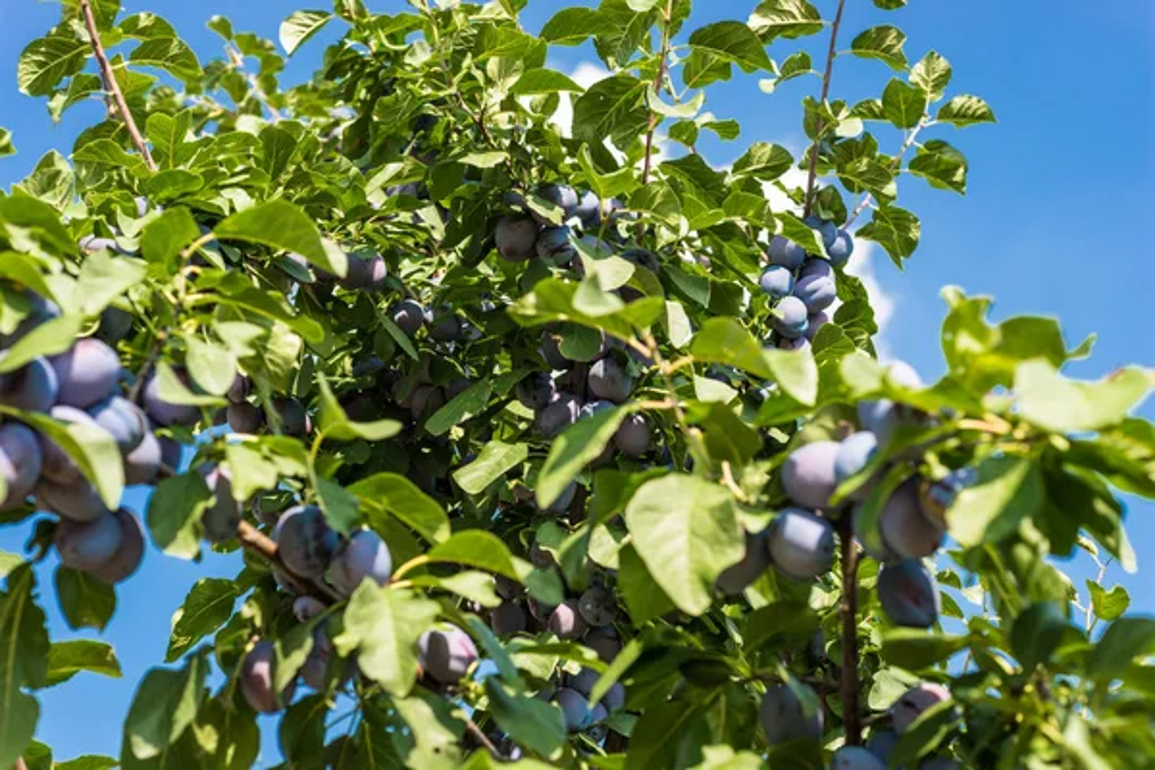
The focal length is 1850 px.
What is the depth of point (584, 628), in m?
1.47
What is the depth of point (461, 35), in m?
1.53
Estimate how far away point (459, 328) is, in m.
1.64
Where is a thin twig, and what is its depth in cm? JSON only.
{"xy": [849, 634], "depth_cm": 102.9}
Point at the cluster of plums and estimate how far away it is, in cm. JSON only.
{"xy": [568, 626], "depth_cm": 144.7}
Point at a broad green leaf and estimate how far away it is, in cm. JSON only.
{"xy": [686, 536], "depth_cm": 97.2}
